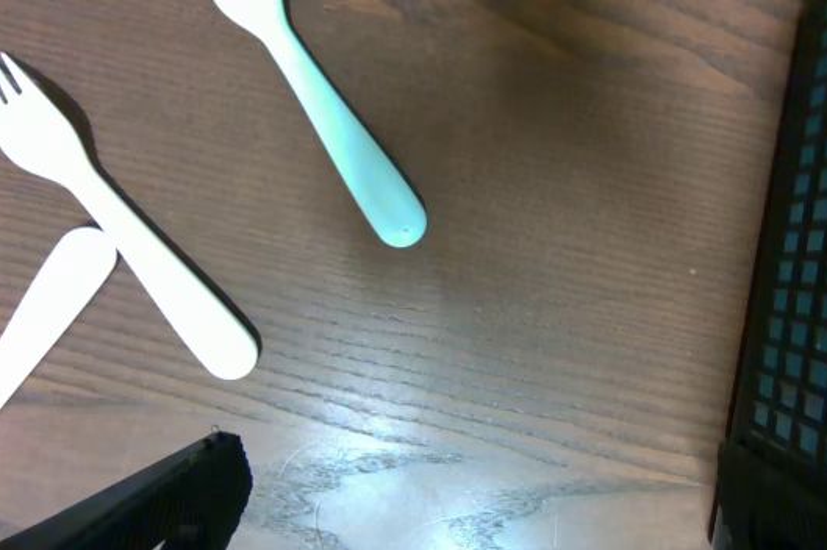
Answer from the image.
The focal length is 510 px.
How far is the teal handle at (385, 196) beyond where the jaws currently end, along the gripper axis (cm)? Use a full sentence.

The forward offset of the teal handle at (385, 196) from the gripper's fingertips along the tool axis is 13.8 cm.

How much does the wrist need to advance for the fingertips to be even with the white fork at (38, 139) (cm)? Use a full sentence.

For the fingertips to be even with the white fork at (38, 139), the arm must advance 13.3 cm.

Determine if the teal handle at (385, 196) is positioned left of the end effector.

yes

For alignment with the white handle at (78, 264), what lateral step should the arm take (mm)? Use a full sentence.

The sideways correction needed to align the end effector with the white handle at (78, 264) is 164 mm left.

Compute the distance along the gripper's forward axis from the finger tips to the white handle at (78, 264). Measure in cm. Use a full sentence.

In the gripper's forward direction, the gap from the tips to the white handle at (78, 264) measures 11.8 cm.

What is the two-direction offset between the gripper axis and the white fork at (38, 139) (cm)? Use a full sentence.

The alignment correction needed for the white fork at (38, 139) in the gripper frame is 17.4 cm left and 3.5 cm up.

